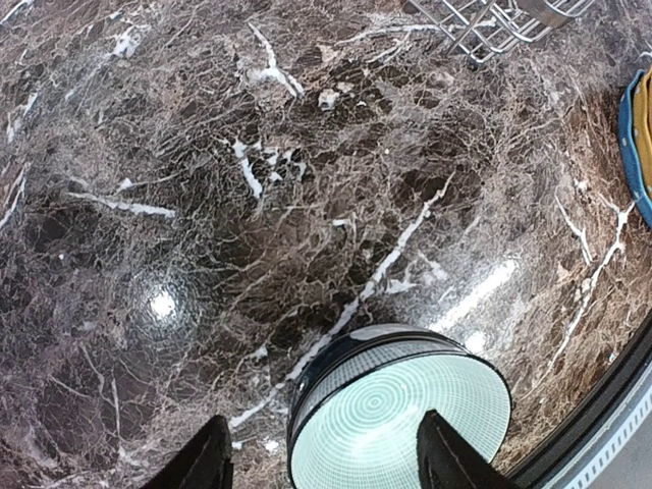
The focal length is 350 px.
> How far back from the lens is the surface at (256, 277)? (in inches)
8.3 inches
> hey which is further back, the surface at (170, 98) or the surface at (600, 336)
the surface at (600, 336)
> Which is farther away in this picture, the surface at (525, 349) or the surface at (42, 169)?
the surface at (525, 349)
